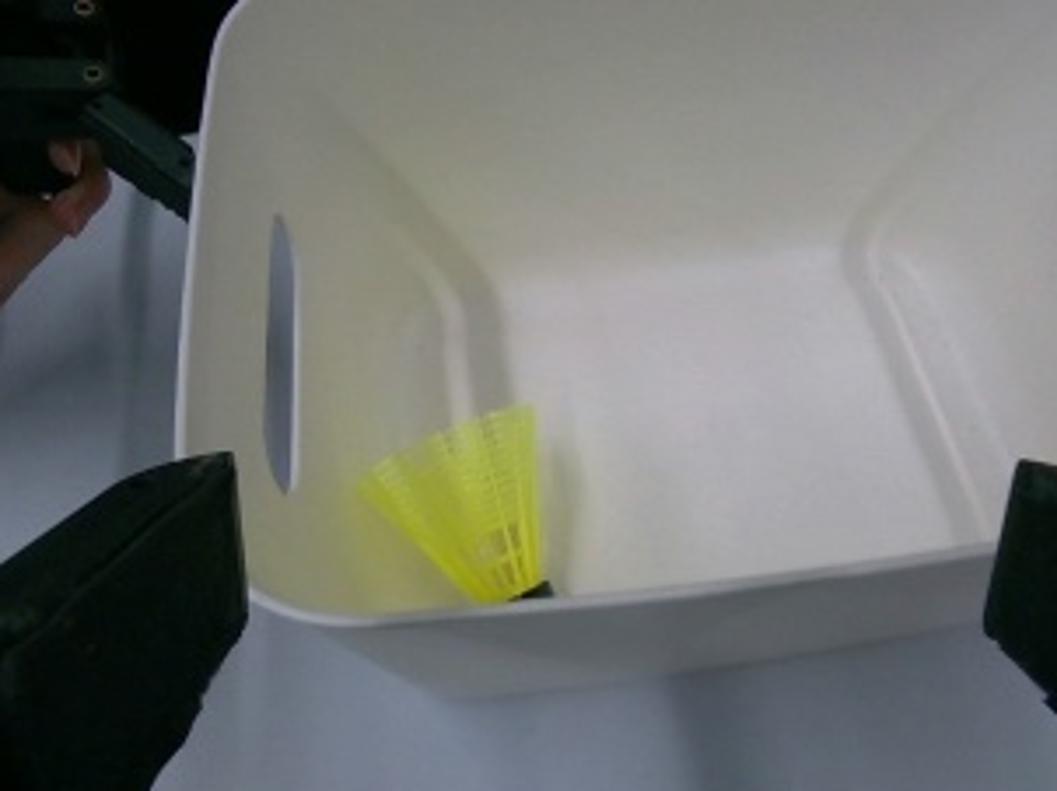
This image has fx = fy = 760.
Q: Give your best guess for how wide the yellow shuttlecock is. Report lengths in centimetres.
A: 5.0 cm
